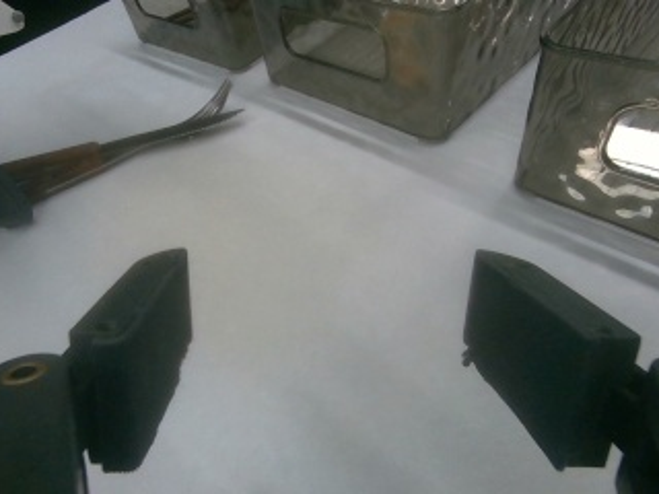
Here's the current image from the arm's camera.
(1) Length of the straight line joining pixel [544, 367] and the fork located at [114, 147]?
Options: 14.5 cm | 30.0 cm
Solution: 30.0 cm
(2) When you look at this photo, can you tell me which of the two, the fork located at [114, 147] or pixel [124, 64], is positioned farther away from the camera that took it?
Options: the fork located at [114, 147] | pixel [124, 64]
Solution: pixel [124, 64]
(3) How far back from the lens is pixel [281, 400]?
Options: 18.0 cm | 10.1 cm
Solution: 18.0 cm
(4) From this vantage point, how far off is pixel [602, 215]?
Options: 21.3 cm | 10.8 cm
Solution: 21.3 cm
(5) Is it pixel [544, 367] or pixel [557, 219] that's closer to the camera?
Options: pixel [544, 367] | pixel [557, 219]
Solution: pixel [544, 367]
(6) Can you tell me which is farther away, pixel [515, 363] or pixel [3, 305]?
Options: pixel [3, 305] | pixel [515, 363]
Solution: pixel [3, 305]
